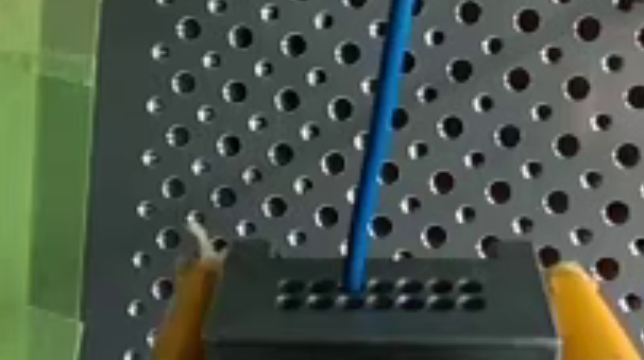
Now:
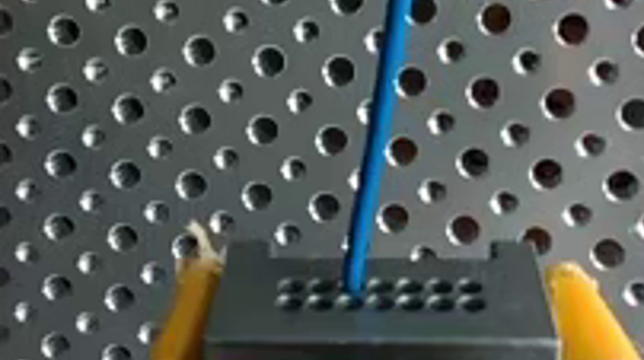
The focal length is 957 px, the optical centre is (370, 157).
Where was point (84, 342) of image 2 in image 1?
out of view
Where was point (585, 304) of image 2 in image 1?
on the gripper
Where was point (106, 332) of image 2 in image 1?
out of view
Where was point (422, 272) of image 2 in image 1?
on the gripper
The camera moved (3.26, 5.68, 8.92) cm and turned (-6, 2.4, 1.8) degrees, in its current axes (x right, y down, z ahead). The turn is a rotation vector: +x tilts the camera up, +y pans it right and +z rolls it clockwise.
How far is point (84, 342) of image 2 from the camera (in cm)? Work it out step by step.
Same point in image 1: out of view, so can't triangulate
Depth ≈ 30.0 cm
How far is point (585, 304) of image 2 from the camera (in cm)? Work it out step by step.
Same point in image 1: it moves with the camera, so can't triangulate
Depth ≈ 12.5 cm
